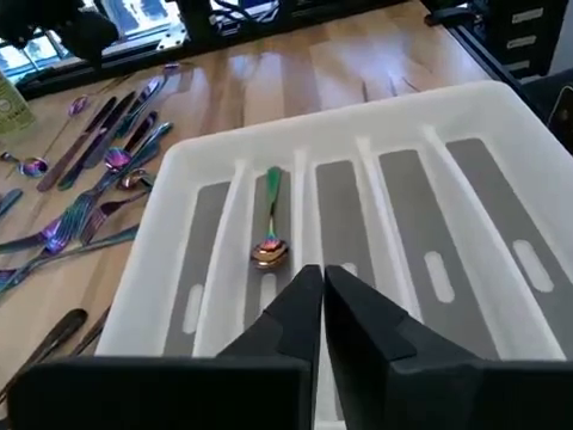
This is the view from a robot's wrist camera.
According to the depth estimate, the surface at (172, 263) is 13 inches from the camera.
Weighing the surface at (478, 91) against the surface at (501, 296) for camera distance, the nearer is the surface at (501, 296).
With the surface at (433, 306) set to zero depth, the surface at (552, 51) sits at 17 inches.
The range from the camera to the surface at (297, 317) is 3 inches.
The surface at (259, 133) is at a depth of 15 inches.
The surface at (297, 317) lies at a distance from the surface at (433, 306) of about 9 inches.
